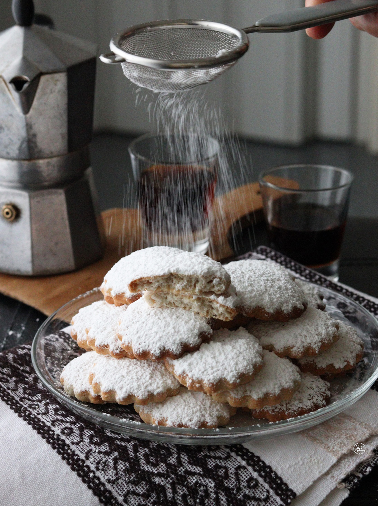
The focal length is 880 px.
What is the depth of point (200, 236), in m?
0.680
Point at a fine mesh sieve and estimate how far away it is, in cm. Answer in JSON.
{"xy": [178, 53], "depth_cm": 55.5}
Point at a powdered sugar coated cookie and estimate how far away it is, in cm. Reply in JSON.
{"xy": [167, 272], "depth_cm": 46.7}
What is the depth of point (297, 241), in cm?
65.1
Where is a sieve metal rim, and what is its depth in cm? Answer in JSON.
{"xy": [181, 63], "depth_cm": 47.3}
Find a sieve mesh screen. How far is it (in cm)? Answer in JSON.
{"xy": [179, 43], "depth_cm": 55.5}
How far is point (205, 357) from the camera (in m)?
0.459
